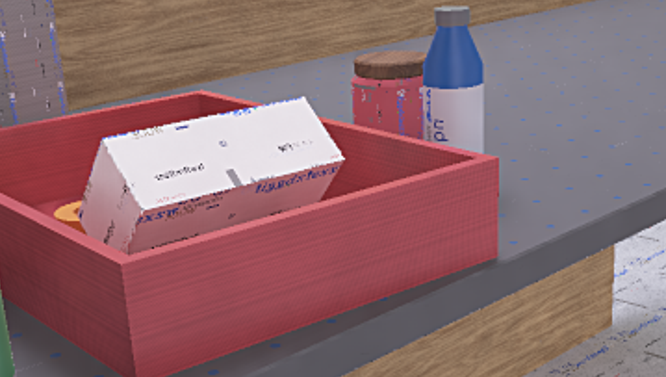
point column 216, row 194 observed depth: 73.9 centimeters
Euclidean point column 125, row 376–the box at pixel column 206, row 175: 17.3 centimeters
Euclidean distance the bottle at pixel column 453, row 84 to point column 249, row 195: 23.7 centimeters
true distance point column 320, row 99 to point column 51, row 136: 47.4 centimeters
point column 78, row 255 → point column 188, row 169 length: 12.8 centimeters
